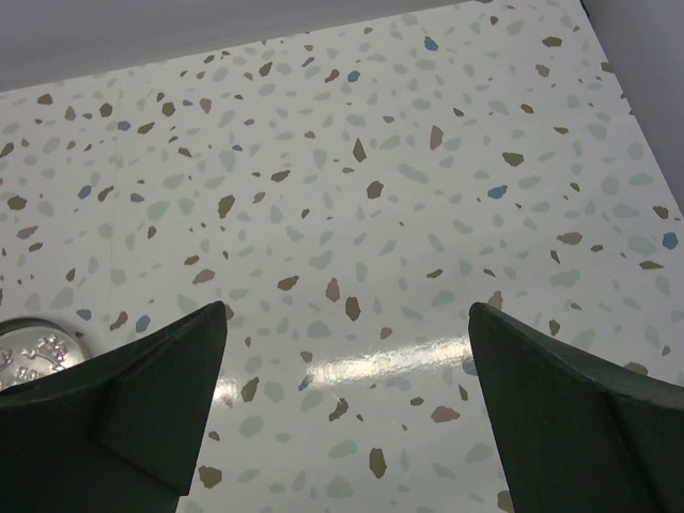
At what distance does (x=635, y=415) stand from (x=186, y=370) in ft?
0.33

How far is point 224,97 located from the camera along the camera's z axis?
1.438 feet

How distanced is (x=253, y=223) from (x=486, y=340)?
0.29 m

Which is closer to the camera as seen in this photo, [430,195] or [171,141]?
[430,195]

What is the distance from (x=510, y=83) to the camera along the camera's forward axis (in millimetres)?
414

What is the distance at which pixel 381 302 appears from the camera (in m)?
0.35

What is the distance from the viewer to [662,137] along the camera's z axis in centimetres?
38.8

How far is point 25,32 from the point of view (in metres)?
0.45

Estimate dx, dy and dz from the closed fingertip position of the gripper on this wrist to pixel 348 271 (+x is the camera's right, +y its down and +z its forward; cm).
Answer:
(0.0, -1.0, 21.4)

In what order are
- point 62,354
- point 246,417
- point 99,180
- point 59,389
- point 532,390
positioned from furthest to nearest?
point 99,180 > point 62,354 > point 246,417 > point 532,390 > point 59,389

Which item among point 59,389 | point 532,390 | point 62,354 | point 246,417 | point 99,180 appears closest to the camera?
point 59,389

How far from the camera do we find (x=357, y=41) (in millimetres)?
448

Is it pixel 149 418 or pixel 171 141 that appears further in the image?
pixel 171 141

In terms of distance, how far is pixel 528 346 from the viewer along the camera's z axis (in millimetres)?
100

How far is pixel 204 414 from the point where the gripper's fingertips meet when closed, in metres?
0.06

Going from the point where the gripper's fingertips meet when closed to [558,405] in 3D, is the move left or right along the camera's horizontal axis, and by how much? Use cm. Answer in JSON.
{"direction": "right", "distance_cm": 4.4}

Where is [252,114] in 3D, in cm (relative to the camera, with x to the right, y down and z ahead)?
(-10.0, -15.1, 42.8)

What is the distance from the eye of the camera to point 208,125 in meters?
0.43

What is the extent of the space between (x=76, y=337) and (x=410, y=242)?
0.989 feet

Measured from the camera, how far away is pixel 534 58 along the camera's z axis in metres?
0.42

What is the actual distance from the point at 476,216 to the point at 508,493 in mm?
218

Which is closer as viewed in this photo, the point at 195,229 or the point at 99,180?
the point at 195,229

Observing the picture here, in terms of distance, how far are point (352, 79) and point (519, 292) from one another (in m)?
0.27

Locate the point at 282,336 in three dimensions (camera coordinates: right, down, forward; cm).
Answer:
(-5.6, 6.1, 35.0)

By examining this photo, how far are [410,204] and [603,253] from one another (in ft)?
0.55

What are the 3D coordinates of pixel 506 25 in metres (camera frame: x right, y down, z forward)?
(0.164, -0.251, 0.438)

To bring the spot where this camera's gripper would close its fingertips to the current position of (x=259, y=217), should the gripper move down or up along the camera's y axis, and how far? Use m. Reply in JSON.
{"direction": "up", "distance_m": 0.060}
